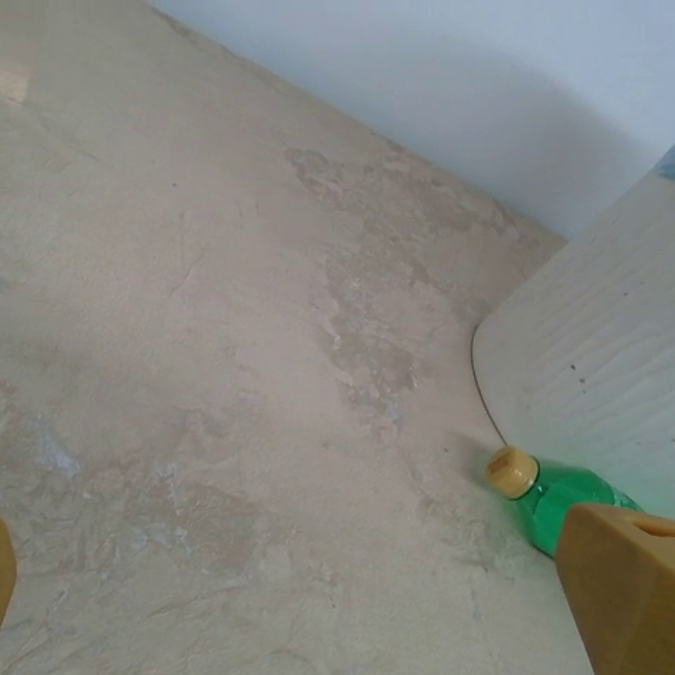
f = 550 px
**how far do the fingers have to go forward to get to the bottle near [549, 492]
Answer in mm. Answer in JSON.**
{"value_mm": 203}

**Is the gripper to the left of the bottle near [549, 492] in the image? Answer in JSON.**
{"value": true}

